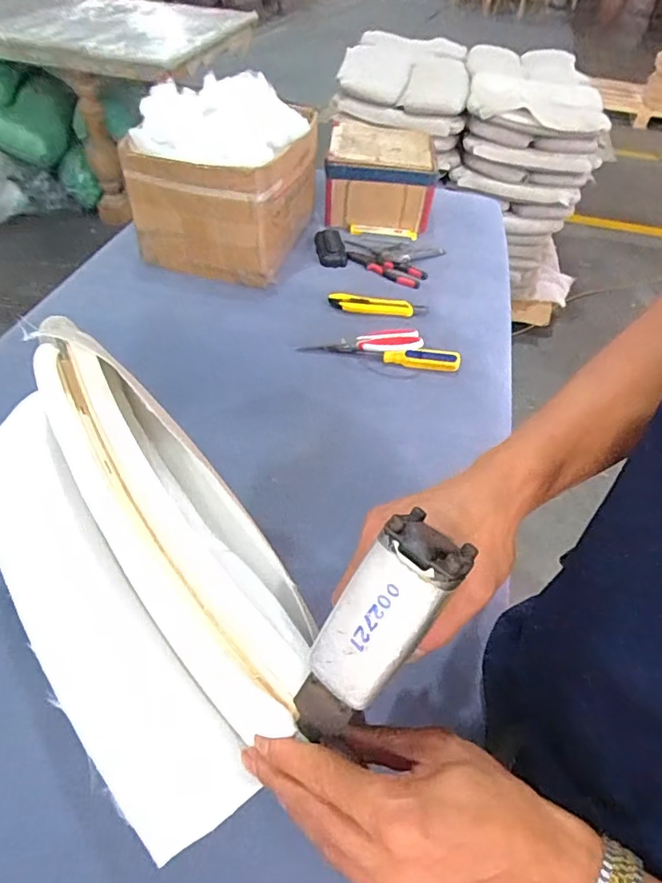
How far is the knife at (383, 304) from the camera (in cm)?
87.6
